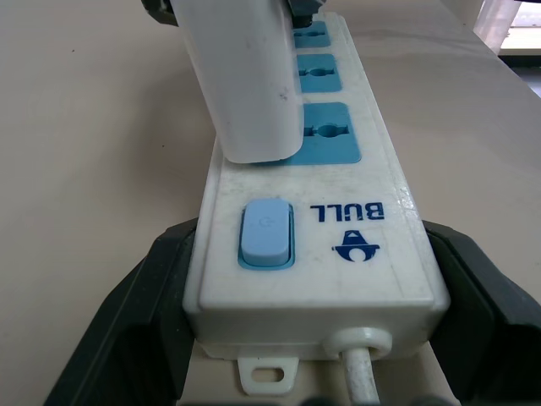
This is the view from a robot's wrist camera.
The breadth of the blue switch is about 12 millimeters.
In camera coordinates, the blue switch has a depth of 76 millimeters.
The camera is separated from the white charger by 75 millimeters.
